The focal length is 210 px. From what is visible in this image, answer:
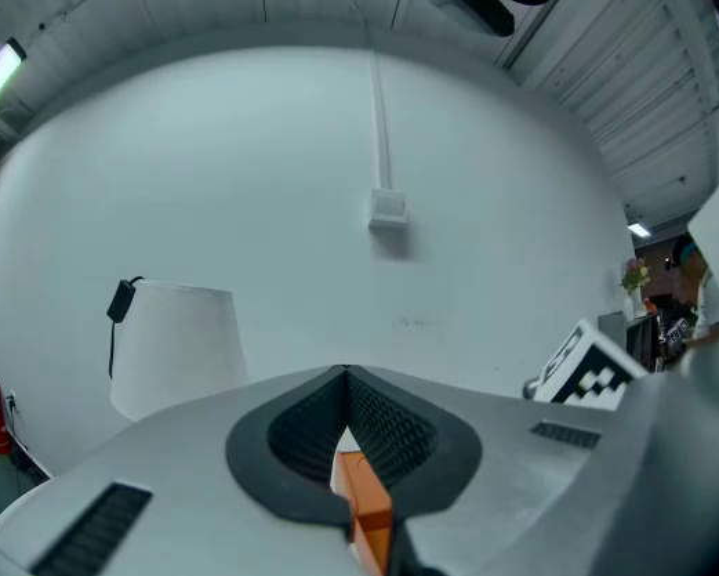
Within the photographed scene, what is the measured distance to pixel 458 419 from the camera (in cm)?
5.2

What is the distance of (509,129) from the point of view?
0.655m

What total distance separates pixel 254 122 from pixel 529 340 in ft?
3.509

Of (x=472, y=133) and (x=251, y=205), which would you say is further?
(x=472, y=133)

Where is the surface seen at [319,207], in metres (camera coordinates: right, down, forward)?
(-0.097, -0.195, 0.477)

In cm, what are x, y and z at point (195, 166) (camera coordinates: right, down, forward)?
(-46.8, -33.8, 43.4)

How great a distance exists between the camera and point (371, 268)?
48.2 cm

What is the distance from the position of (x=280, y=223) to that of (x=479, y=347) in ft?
1.944

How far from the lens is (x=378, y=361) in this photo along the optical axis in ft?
1.509

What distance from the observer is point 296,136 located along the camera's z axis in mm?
489

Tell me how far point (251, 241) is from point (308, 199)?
6.72 inches

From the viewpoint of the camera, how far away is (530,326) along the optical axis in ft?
1.788

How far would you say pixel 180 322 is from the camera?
0.661 ft

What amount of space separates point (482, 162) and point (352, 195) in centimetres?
49.4

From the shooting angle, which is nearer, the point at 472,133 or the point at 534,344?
the point at 534,344

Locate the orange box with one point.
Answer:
(370, 506)

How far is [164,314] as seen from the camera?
19.3cm
